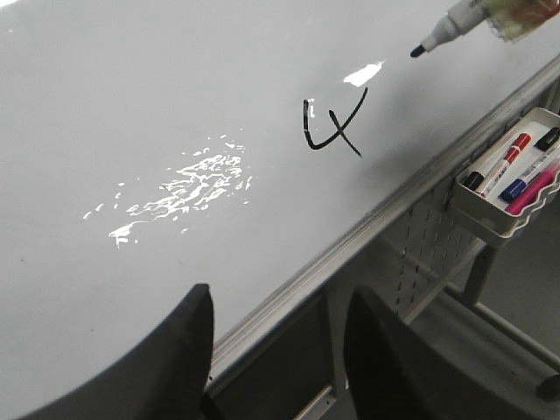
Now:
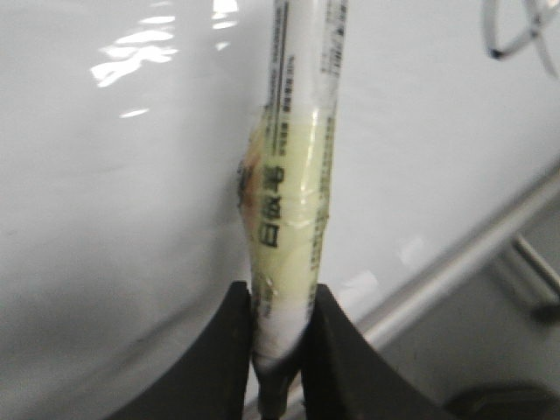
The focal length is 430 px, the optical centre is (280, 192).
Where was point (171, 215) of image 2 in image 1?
[112, 244]
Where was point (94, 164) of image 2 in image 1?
[69, 217]
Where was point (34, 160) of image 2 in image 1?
[39, 217]
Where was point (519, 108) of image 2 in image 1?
[324, 168]
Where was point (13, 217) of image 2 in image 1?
[27, 247]
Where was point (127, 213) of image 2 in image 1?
[87, 243]
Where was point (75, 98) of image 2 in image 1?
[59, 185]
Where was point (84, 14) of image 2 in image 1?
[63, 147]
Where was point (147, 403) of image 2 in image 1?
on the gripper
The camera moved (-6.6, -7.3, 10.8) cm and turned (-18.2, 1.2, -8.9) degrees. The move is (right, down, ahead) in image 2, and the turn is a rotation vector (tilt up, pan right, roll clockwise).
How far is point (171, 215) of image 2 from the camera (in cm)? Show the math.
Same point in image 1: (112, 244)
Lens distortion: small
With the camera's turn undone = (112, 244) rotated by (18.2, -1.2, 8.9) degrees = (102, 78)
Parallax in y = 78 - 215 = -137 px
Pixels from centre = 78 - 192 = -114 px
Depth = (focal length · move down - pixels from centre · move ahead) / parallax = (430 · (-7.3) - (-114) · 10.8) / (-137) = (-3139 - (-1231.2)) / (-137) = -1907.8 / (-137) = 13.9 cm
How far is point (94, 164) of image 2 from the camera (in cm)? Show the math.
Same point in image 1: (69, 217)
Lens distortion: small
With the camera's turn undone = (69, 217) rotated by (18.2, -1.2, 8.9) degrees = (57, 41)
Parallax in y = 41 - 164 = -123 px
Pixels from centre = 41 - 192 = -151 px
Depth = (focal length · move down - pixels from centre · move ahead) / parallax = (430 · (-7.3) - (-151) · 10.8) / (-123) = (-3139 - (-1630.8)) / (-123) = -1508.2 / (-123) = 12.3 cm
